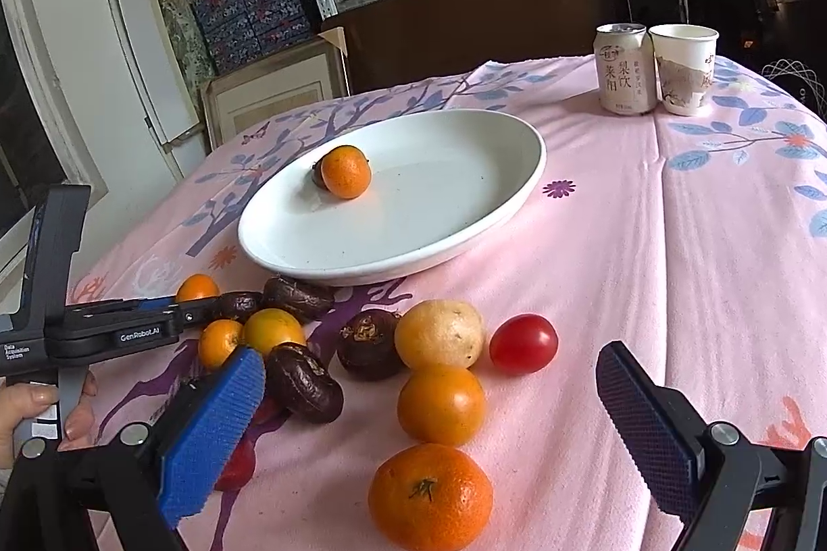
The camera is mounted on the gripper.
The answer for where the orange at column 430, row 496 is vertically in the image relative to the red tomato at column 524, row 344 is down.
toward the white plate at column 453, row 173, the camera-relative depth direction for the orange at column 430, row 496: farther
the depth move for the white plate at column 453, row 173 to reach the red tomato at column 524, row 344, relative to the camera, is closer
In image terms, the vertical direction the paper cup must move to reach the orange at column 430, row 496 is down.
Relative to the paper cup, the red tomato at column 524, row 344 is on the left in the image.
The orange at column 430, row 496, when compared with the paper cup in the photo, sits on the left.
